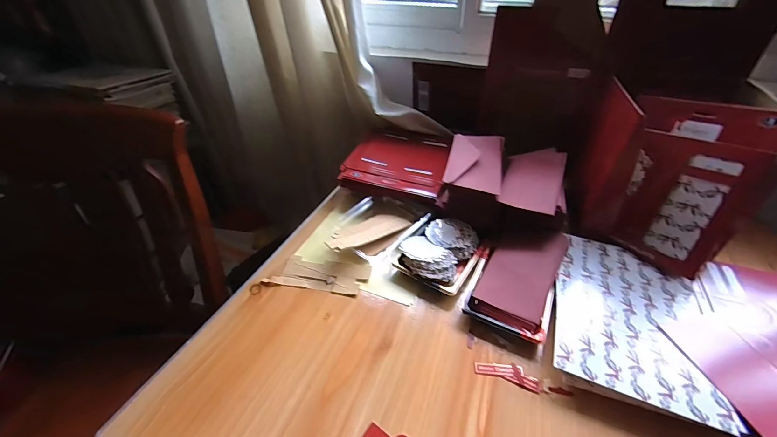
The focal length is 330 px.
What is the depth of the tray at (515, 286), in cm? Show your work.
Opposite edges: (560, 232), (515, 333)
Real size ≈ 17.2 cm
Apparent size = √((560 − 515)² + (333 − 232)²) = 111 px
Distance from the camera = focal length × real size ÷ apparent size = 330 × 17.2 ÷ 111 = 51.1 cm
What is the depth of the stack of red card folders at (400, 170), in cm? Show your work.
Opposite edges: (339, 166), (442, 183)
Real size ≈ 22.9 cm
Apparent size = √((442 − 339)² + (183 − 166)²) = 104 px
Distance from the camera = focal length × real size ÷ apparent size = 330 × 22.9 ÷ 104 = 72.7 cm
